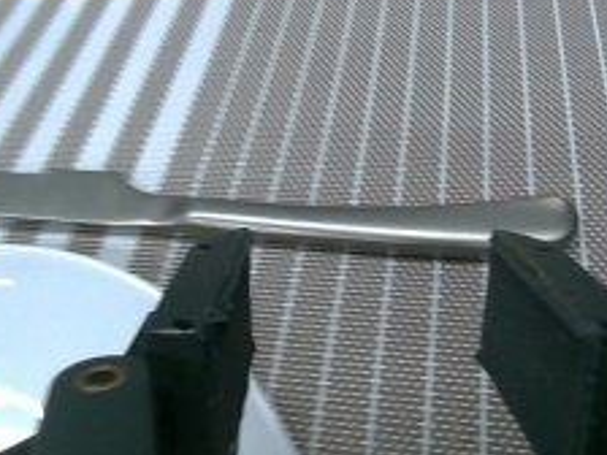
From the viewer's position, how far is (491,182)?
173 millimetres

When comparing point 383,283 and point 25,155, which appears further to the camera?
point 25,155

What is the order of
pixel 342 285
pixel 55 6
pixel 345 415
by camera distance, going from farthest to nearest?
pixel 55 6
pixel 342 285
pixel 345 415

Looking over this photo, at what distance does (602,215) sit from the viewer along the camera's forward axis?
0.529 ft

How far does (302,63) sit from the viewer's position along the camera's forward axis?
0.706ft

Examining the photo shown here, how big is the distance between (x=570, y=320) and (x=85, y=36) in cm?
23.0

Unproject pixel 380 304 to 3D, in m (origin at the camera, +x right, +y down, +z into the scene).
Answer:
(0.021, 0.020, 0.154)

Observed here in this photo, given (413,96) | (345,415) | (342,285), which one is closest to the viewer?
(345,415)

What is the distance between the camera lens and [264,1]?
24.1 cm

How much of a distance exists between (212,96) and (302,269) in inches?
3.22

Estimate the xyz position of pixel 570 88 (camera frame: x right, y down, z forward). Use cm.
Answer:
(8.7, -4.6, 19.0)

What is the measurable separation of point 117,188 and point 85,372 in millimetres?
127

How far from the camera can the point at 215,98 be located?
0.691 ft

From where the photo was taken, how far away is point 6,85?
0.762 ft

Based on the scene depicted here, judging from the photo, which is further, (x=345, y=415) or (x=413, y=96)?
(x=413, y=96)

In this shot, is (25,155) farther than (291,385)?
Yes

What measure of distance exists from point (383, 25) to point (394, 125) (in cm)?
5.2

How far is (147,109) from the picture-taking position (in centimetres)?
21.2

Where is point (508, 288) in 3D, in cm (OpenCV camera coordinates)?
(3.2, 0.9, 8.9)

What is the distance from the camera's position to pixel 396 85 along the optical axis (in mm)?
202

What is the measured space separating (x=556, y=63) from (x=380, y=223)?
0.292ft

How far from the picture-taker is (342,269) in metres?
0.162

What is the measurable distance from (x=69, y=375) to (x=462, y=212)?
0.123m
